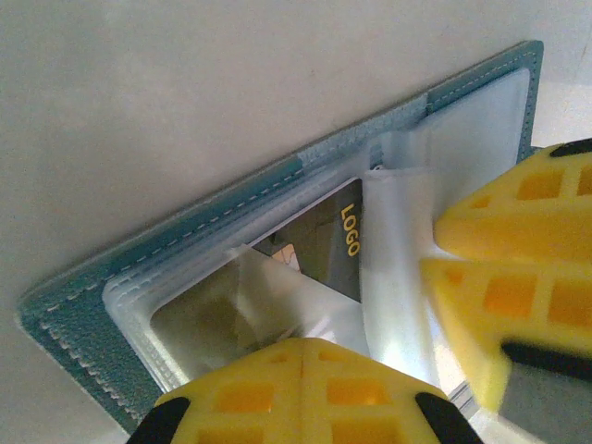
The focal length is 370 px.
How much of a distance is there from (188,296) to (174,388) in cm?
2.3

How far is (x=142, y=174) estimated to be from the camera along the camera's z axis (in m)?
0.063

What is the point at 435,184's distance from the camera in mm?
103

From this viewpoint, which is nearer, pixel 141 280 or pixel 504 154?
pixel 141 280

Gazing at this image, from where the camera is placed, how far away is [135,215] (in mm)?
65

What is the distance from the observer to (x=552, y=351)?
6.5cm

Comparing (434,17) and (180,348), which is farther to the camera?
(434,17)

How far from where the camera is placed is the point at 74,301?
62 mm

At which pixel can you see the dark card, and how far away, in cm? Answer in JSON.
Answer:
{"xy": [338, 251], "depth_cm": 8.8}

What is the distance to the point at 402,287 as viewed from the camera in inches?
3.83

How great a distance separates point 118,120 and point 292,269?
0.145 feet

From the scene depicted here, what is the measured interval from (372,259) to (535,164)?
0.175 feet

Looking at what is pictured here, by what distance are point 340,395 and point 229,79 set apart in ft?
0.209

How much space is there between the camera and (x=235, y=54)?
0.211 feet

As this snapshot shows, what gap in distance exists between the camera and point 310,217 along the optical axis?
0.079 m

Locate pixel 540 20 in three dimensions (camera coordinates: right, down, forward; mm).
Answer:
(80, -66, 118)

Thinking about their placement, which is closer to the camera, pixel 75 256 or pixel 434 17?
pixel 75 256

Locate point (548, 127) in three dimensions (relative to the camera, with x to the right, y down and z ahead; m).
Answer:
(0.108, -0.040, 0.154)
